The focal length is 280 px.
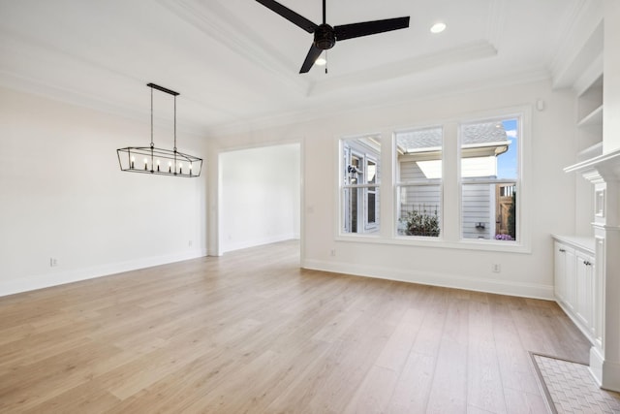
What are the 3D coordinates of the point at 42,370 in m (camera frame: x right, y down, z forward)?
(-2.02, 1.23, 2.13)

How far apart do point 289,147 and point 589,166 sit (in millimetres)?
7098

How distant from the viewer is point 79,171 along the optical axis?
15.2ft

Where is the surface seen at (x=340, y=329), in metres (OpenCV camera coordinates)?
(0.31, 1.22, 2.83)

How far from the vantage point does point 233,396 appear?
1840 mm

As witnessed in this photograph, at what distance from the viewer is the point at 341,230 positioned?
200 inches

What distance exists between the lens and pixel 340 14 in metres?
2.80

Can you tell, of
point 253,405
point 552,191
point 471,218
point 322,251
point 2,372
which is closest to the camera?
point 253,405

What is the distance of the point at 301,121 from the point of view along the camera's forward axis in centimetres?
541

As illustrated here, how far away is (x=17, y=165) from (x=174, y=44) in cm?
302

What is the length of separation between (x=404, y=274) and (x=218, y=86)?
4081mm

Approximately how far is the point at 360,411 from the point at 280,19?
3.40m

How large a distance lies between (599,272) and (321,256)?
12.2ft

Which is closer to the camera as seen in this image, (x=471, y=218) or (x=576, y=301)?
(x=576, y=301)

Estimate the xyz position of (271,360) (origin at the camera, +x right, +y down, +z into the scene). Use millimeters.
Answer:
(-306, 1225, 2266)

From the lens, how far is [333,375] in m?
2.06

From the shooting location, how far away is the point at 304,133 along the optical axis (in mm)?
5387

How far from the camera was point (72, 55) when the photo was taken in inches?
133

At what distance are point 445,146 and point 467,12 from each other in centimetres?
180

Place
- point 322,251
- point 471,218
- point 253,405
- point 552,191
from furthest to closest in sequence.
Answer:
1. point 322,251
2. point 471,218
3. point 552,191
4. point 253,405

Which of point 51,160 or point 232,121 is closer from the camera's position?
point 51,160

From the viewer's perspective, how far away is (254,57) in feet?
11.4

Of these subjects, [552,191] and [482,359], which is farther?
[552,191]
